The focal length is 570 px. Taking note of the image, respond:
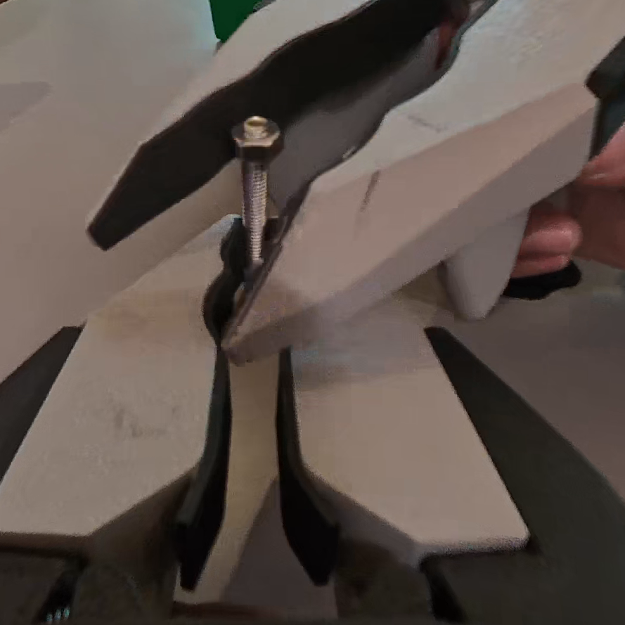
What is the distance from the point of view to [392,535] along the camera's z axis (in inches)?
2.68

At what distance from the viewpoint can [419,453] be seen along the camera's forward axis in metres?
0.077

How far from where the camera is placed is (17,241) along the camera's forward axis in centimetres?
25.4

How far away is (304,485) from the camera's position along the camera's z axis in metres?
0.073

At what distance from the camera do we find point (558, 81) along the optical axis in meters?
0.086

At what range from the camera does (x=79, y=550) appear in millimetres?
63

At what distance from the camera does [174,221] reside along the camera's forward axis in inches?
10.51

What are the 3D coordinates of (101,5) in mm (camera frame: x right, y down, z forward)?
(-176, -253, 433)

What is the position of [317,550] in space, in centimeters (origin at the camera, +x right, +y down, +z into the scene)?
(0.0, 3.2, 7.9)

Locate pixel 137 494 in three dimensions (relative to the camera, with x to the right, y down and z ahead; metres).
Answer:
(-0.022, 0.022, 0.068)

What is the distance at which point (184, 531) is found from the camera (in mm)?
72

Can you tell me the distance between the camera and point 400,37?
129mm
